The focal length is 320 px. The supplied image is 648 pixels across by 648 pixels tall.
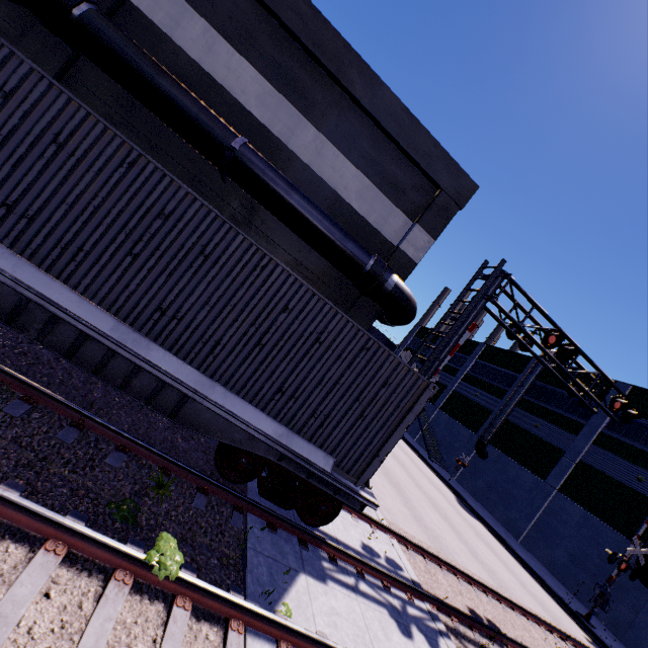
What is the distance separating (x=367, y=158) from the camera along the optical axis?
10.5 metres

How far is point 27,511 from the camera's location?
3424 mm

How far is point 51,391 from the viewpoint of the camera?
203 inches

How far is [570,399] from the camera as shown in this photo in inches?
1120

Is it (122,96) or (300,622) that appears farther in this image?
(122,96)

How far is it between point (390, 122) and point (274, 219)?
481 centimetres

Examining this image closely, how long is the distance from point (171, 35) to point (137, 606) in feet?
40.7

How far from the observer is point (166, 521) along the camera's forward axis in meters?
4.91

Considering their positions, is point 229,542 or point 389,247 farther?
point 389,247

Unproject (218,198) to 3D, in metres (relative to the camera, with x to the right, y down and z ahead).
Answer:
(-3.17, -3.75, 9.72)

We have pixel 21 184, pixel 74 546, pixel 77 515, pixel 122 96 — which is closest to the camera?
pixel 74 546

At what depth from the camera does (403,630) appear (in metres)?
6.18

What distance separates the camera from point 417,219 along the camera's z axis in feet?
36.4

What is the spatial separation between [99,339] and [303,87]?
30.4ft

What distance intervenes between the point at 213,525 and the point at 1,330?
5.31 meters

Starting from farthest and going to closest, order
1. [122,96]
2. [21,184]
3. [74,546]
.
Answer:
[122,96]
[21,184]
[74,546]

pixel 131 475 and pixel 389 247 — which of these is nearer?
pixel 131 475

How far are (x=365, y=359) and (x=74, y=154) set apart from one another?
578cm

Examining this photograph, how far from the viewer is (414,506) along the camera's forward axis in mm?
15203

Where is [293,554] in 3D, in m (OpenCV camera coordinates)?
(-0.57, 4.24, 5.97)

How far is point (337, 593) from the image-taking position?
19.2 ft

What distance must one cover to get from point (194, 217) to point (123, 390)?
310cm

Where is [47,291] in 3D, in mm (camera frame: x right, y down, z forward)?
(-4160, -494, 4867)
